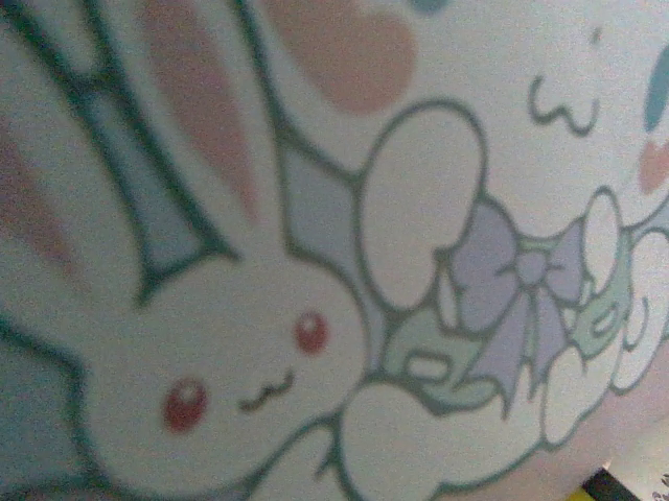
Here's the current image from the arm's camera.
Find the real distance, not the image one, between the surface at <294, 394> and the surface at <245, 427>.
about 0.4 centimeters
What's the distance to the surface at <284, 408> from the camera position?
about 3.2 centimeters
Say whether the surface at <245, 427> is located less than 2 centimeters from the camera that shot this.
no
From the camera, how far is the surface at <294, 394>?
about 3.2 centimeters
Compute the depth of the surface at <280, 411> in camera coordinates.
about 3.2 centimeters
